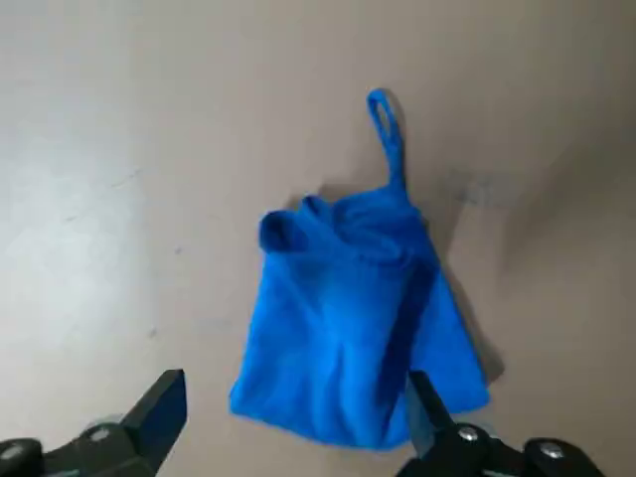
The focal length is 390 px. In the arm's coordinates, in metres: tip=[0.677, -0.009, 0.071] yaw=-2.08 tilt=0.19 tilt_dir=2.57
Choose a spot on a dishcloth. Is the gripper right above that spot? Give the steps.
Dishcloth: pixel (347, 328)
Going straight down, the gripper lands at: (304, 313)
Gap right in the image ≈ 0.022 m
Gap up in the image ≈ -0.005 m
Image right, in the arm's axes = (cos(yaw), sin(yaw)) = (cos(-2.08), sin(-2.08)) = (-0.487, -0.873)
Image up, in the arm's axes = (-sin(yaw), cos(yaw)) = (0.873, -0.487)
Move = gap right · image right + gap up · image up = 0.022 · (-0.487, -0.873) + (-0.005) · (0.873, -0.487) = (-0.015, -0.017) m
New position = tip + move = (0.677, -0.009) + (-0.015, -0.017) = (0.662, -0.026) m
Distance to move = √((-0.015)² + (-0.017)²) = 0.023 m
Lined up (within 0.02 m)? 0.023 ≥ 0.02, so no
